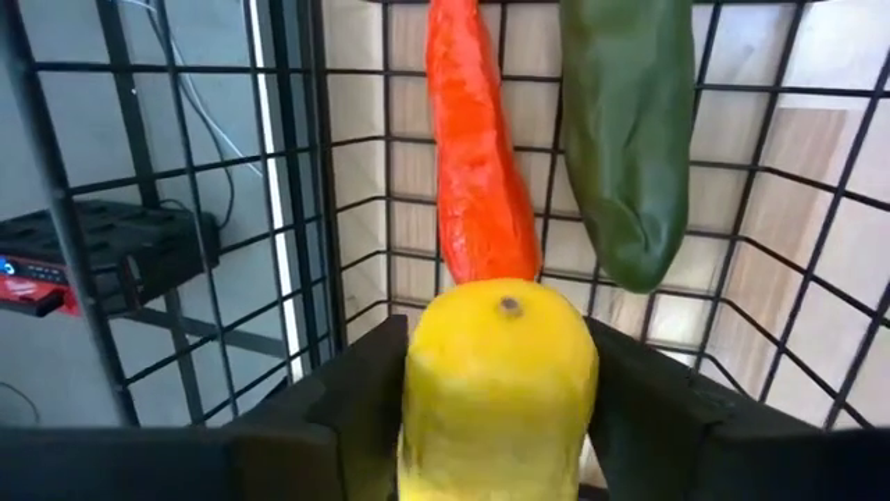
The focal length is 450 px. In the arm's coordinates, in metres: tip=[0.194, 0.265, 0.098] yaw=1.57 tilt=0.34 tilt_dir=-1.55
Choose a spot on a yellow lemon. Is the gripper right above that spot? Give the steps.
Yellow lemon: pixel (499, 383)
Going straight down, the gripper lands at: (490, 333)
Error right in the picture ≈ 0.010 m
Error up in the picture ≈ 0.011 m (as if seen from straight overhead; perspective puts the point's pixel below the landing spot)
Picture right, in the arm's axes = (cos(yaw), sin(yaw)) = (cos(1.57), sin(1.57)) = (0.001, 1.000)
Picture up, in the arm's axes = (-sin(yaw), cos(yaw)) = (-1.000, 0.001)
Move = error right × picture right + error up × picture up = 0.010 × (0.001, 1.000) + 0.011 × (-1.000, 0.001) = (-0.011, 0.010) m
New position = tip + move = (0.194, 0.265) + (-0.011, 0.010) = (0.183, 0.275) m
Distance to move = √((-0.011)² + 0.010²) = 0.015 m
Lined up (within 0.02 m)? 0.015 < 0.02, so yes
